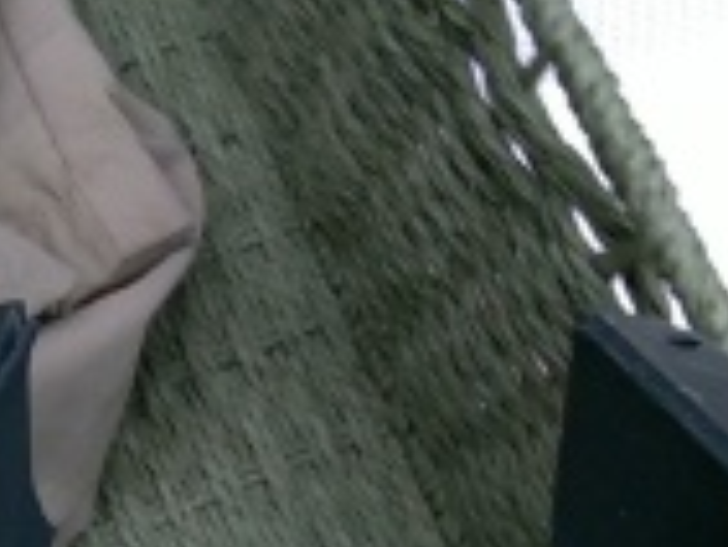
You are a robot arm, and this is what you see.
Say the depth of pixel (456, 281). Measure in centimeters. 20 centimeters
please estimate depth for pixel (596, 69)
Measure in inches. 6 inches
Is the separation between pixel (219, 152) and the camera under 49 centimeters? Yes
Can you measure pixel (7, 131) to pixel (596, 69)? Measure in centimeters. 12 centimeters
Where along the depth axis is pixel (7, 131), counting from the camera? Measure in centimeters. 22 centimeters
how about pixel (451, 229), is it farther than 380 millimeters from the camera No
